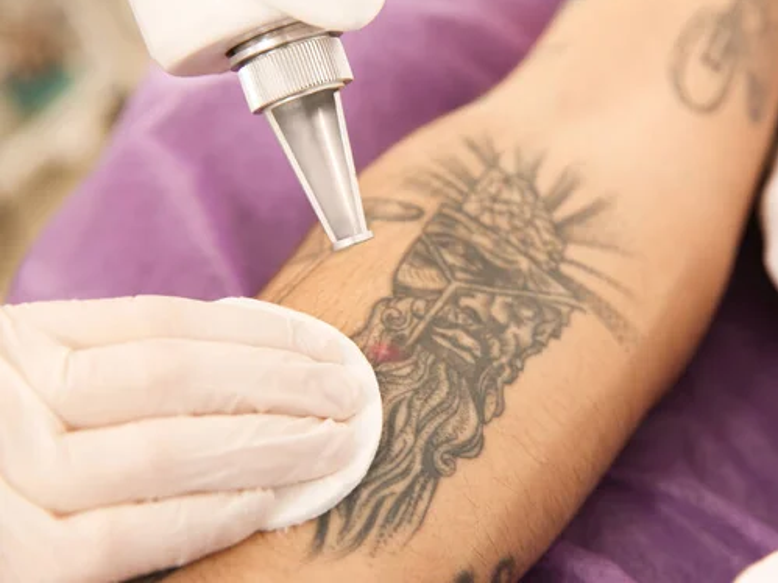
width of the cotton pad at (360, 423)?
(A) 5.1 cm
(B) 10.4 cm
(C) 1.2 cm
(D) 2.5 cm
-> A
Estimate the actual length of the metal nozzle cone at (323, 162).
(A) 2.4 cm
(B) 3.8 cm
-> B
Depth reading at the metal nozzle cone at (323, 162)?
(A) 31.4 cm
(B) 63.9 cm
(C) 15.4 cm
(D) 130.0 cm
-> A
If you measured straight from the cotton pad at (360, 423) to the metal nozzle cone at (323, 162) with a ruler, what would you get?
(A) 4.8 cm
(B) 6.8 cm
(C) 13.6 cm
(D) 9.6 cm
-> B
